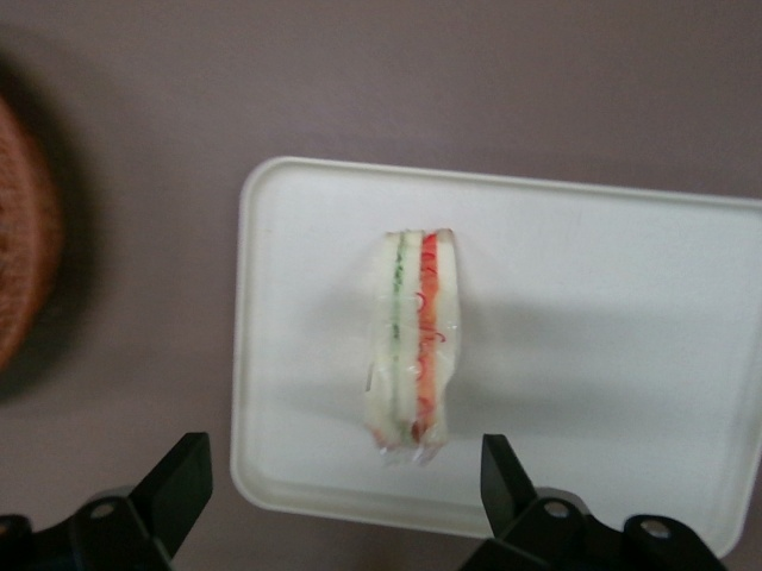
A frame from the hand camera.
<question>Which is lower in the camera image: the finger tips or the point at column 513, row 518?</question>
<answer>the point at column 513, row 518</answer>
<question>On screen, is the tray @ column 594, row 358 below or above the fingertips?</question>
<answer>above</answer>
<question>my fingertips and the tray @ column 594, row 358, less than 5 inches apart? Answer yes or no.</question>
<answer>no</answer>
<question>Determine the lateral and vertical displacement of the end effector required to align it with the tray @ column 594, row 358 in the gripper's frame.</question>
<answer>6.4 inches right, 0.8 inches down</answer>
